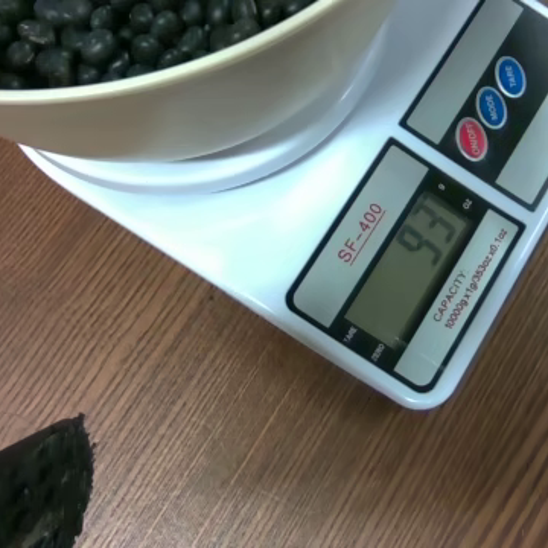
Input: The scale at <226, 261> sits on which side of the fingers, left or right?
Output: left
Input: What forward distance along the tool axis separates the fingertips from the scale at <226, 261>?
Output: 75 millimetres
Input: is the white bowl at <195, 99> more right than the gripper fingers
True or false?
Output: false
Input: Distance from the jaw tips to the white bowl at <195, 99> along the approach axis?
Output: 27 millimetres
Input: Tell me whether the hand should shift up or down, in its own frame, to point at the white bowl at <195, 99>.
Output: up
